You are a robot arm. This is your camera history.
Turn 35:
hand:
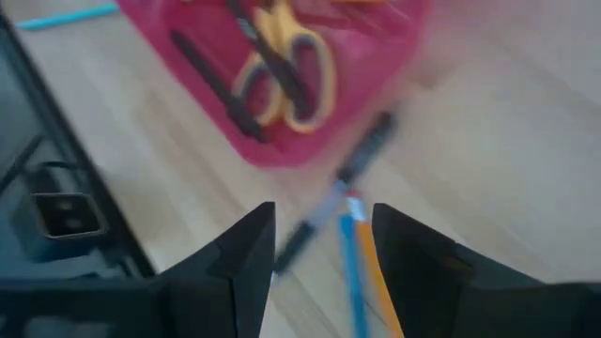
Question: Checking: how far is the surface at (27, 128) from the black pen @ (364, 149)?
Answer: 34.9 cm

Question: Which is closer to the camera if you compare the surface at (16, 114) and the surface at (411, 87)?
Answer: the surface at (411, 87)

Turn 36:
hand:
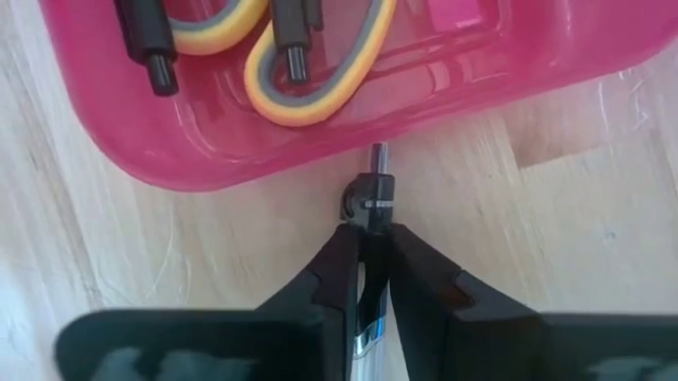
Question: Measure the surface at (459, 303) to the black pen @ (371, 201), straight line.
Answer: 4.6 cm

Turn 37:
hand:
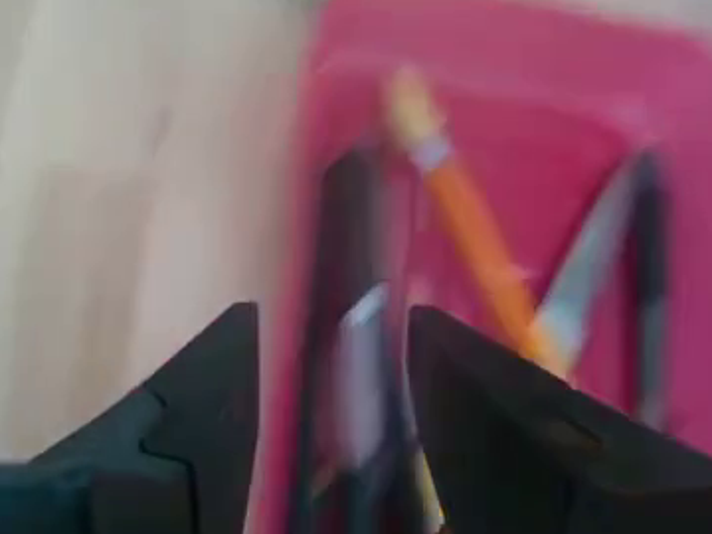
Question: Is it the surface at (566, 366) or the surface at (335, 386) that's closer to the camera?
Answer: the surface at (335, 386)

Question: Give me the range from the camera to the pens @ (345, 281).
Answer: 17.3 cm

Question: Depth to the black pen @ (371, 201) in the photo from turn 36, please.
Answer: 10.3 cm

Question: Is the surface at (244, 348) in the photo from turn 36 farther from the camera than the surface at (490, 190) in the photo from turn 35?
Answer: no

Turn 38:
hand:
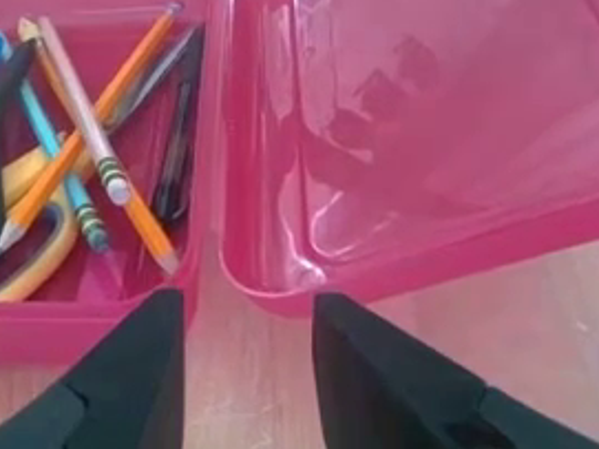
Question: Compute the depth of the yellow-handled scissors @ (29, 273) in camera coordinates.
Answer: 23.2 cm

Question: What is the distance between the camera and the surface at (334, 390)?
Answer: 9.7 cm

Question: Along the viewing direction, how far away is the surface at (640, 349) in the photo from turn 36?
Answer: 3.5 cm

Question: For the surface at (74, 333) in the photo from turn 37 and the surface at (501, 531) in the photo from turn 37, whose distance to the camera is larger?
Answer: the surface at (74, 333) in the photo from turn 37

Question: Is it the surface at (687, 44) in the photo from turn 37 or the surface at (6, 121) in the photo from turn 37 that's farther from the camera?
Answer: the surface at (687, 44) in the photo from turn 37

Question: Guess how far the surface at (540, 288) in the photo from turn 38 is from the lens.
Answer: 25.0 cm

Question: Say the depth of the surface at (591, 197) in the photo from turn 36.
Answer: 10.9 cm

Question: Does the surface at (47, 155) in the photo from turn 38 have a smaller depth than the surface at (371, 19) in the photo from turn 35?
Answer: no

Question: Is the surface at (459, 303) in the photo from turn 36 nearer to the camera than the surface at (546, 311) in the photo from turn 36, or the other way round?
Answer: the surface at (459, 303) in the photo from turn 36

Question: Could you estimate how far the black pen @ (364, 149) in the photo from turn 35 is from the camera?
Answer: 19.4 cm

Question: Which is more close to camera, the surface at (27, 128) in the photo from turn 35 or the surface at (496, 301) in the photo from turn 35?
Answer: the surface at (496, 301) in the photo from turn 35

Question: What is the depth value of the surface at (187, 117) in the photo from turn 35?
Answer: 25.4 cm

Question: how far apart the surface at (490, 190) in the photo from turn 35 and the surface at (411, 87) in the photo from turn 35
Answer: 7.5 cm

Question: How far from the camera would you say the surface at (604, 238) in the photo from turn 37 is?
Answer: 22.1 cm

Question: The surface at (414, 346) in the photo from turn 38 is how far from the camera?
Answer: 8.9 cm

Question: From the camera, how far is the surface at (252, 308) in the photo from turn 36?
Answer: 11.0 cm

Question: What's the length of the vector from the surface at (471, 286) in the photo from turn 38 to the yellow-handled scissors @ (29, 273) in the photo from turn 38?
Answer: 14.8 cm

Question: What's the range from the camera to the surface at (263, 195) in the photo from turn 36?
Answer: 10.9 cm

